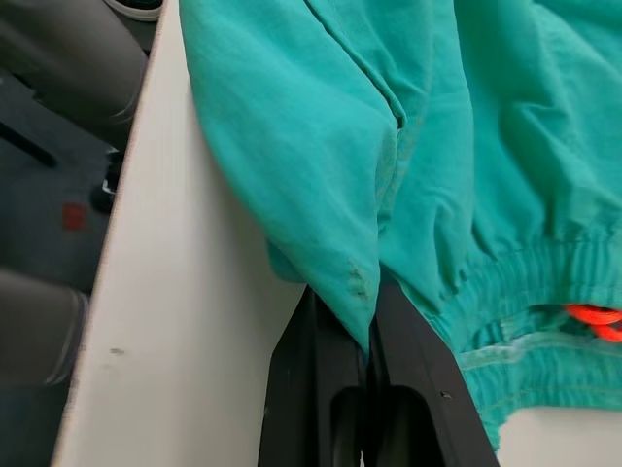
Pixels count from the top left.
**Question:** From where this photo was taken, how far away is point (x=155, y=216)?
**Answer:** Approximately 12.9 centimetres.

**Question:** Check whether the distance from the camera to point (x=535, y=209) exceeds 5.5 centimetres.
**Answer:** Yes.

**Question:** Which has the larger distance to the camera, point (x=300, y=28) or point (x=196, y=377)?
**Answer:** Point (x=196, y=377).

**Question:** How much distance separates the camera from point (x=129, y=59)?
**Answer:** Approximately 32.6 centimetres.

